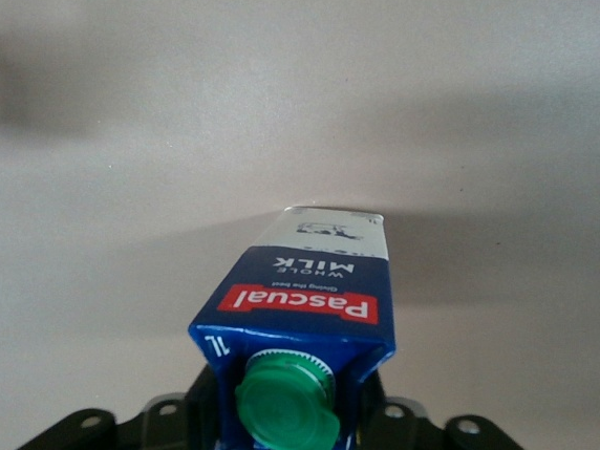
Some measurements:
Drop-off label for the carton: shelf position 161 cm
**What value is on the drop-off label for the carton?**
161 cm

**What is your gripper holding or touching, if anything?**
A carton of Pascual whole milk

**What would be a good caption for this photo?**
Milk carton between gripper fingers

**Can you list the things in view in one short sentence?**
I can see a blue and white carton with a green cap, black gripper fingers and a plain pale surface.

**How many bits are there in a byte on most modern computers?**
Eight bits

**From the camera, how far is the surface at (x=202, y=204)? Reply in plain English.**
The distance between the lens and the surface at (x=202, y=204) is 32.4 cm.

